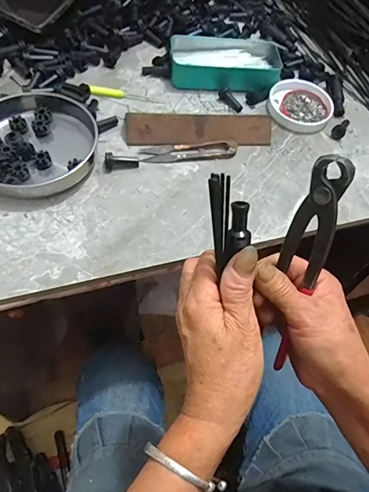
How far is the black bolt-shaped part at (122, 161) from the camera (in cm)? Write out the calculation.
Edge pixels: (104, 161), (139, 161)
Actual span: about 4.1 cm
Span in pixels = 139 - 104 = 35 px
Focal length: about 380 px
Distance from the camera = focal length * actual span / span in pixels = 380 * 4.1 / 35 = 44.5 cm
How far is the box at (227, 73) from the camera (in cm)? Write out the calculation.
Edge pixels: (170, 61), (282, 68)
Actual span: about 15.4 cm
Span in pixels = sqrt((282 - 170)^2 + (68 - 61)^2) = 112 px
Distance from the camera = focal length * actual span / span in pixels = 380 * 15.4 / 112 = 52.2 cm
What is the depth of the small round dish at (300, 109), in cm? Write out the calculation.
Edge pixels: (266, 106), (334, 106)
Actual span: about 9.2 cm
Span in pixels = 334 - 266 = 68 px
Distance from the camera = focal length * actual span / span in pixels = 380 * 9.2 / 68 = 51.4 cm
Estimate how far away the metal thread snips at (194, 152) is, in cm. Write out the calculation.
Edge pixels: (138, 157), (237, 148)
Actual span: about 12.1 cm
Span in pixels = sqrt((237 - 138)^2 + (157 - 148)^2) = 99 px
Distance from the camera = focal length * actual span / span in pixels = 380 * 12.1 / 99 = 46.4 cm
